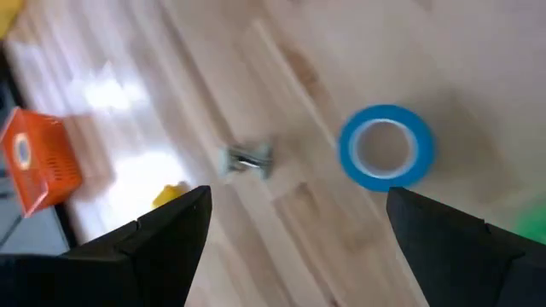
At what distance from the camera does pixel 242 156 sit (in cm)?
28.0

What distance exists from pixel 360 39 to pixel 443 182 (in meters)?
0.123

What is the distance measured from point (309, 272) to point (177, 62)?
26.8 cm

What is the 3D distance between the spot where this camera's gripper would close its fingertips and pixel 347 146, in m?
0.107

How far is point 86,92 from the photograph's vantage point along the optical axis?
422 mm

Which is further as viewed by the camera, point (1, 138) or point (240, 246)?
point (1, 138)

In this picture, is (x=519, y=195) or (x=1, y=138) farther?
(x=1, y=138)

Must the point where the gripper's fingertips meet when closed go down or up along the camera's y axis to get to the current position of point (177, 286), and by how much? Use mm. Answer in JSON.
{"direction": "down", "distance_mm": 19}

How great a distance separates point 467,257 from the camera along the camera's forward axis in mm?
67

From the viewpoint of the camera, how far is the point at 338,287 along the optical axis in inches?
9.66

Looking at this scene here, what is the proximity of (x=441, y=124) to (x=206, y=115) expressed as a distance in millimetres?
222

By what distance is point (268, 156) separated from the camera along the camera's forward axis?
267 millimetres

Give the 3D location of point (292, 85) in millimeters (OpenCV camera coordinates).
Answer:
(15, -63, 247)

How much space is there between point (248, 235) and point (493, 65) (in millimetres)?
248

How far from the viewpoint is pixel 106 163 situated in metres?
0.417

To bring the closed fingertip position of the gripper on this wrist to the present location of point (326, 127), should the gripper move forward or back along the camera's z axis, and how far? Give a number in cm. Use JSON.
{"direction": "forward", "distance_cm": 12.6}

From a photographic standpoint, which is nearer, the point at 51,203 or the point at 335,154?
the point at 335,154

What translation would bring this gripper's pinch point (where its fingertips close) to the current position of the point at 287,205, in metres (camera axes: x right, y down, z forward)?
(0.002, 0.028, 0.153)

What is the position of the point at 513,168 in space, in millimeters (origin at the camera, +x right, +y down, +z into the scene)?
(152, 8, 175)

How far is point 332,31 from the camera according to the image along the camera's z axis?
0.733 ft

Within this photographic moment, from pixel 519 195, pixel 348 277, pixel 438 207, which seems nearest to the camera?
pixel 438 207

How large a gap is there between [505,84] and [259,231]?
9.08 inches

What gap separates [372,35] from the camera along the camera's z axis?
20.9 cm

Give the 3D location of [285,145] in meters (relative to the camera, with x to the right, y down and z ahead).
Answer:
(0.010, -0.010, 0.257)

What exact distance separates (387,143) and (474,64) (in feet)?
0.245

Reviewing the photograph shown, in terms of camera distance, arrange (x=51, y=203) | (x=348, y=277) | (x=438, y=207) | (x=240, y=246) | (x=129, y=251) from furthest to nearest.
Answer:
(x=51, y=203)
(x=240, y=246)
(x=348, y=277)
(x=438, y=207)
(x=129, y=251)

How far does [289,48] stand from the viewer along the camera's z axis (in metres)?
0.244
